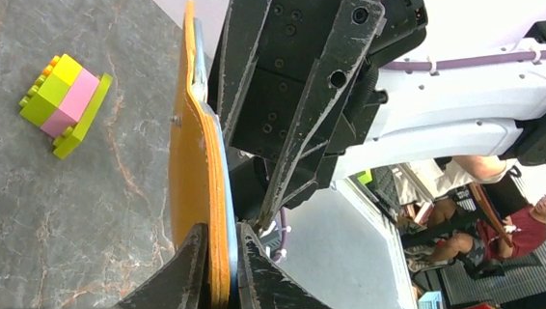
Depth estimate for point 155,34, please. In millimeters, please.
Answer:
Close to 570mm.
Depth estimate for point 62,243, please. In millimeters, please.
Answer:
Close to 297mm.
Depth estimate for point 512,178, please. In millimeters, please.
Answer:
Close to 3479mm.
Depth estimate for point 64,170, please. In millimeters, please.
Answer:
Close to 333mm.
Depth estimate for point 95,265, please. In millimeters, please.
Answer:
Close to 312mm.
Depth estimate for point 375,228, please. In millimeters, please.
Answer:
Close to 904mm.
